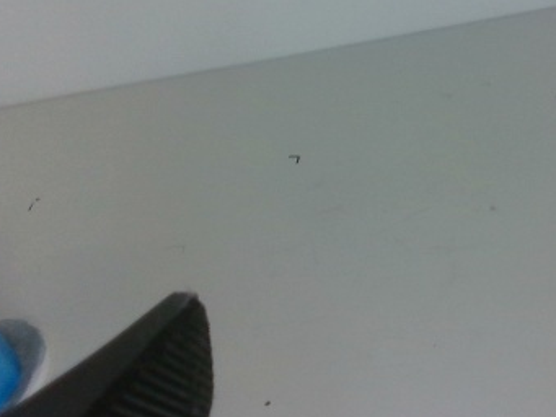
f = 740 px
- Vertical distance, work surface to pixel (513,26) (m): 0.000
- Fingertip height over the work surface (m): 0.266
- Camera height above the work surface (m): 0.370
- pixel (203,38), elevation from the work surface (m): 0.039
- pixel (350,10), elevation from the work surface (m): 0.040
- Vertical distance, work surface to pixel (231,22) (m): 0.050
